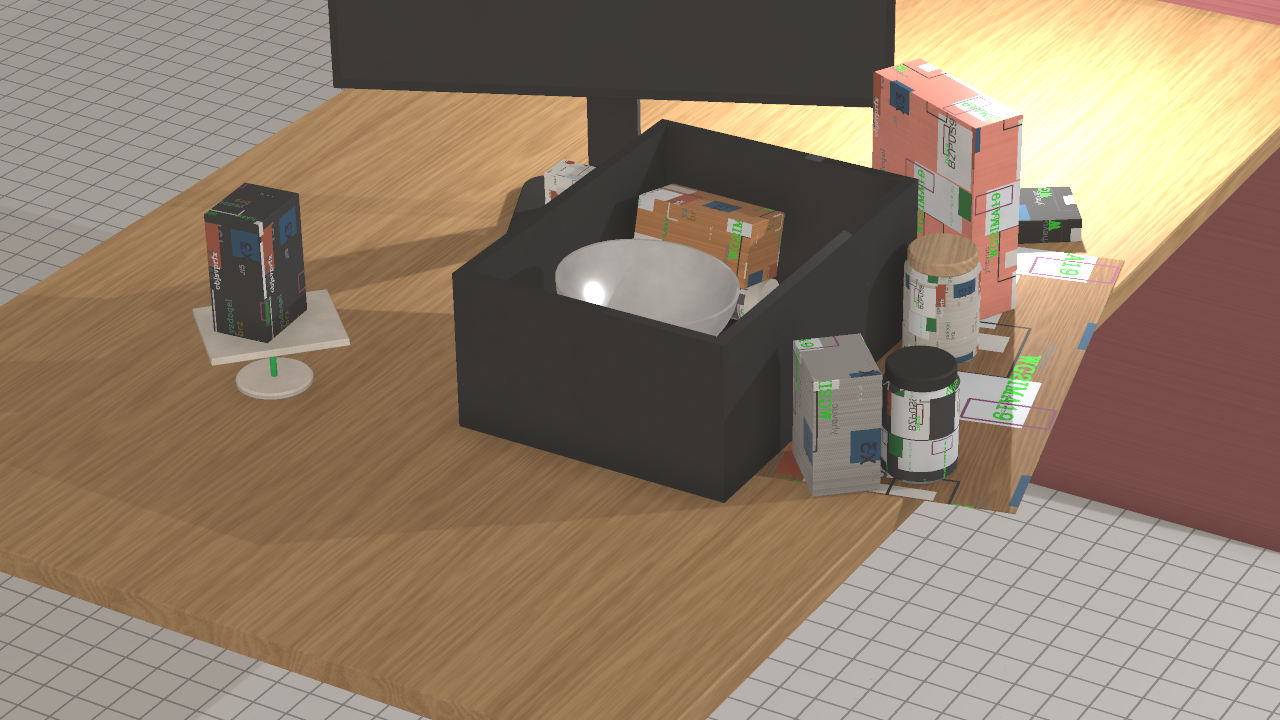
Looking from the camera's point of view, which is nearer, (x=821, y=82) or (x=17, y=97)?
(x=821, y=82)

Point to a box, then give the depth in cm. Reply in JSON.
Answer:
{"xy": [714, 229], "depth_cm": 351.7}

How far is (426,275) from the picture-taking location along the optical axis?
3700 millimetres

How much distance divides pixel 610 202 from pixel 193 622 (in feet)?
2.253

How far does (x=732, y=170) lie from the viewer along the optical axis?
3596 mm

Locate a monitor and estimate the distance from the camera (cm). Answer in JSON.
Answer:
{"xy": [616, 55], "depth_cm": 370.5}

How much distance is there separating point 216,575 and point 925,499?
26.36 inches

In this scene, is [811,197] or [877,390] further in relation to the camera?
[811,197]

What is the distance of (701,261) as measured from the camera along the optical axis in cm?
343.2

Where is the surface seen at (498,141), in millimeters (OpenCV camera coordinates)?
(-163, -252, 3989)

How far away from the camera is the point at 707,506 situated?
128.99 inches

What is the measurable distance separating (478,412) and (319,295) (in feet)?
0.787

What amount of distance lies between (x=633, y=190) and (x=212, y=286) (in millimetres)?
457

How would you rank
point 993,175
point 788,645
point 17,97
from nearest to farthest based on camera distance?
point 993,175
point 788,645
point 17,97

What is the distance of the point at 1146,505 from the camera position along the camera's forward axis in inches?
183.29

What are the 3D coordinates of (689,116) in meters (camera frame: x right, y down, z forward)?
(0.058, -0.284, 4.040)

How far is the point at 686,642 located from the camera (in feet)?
10.086

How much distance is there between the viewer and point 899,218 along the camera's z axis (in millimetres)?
3477

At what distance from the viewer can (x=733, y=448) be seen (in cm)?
326.7
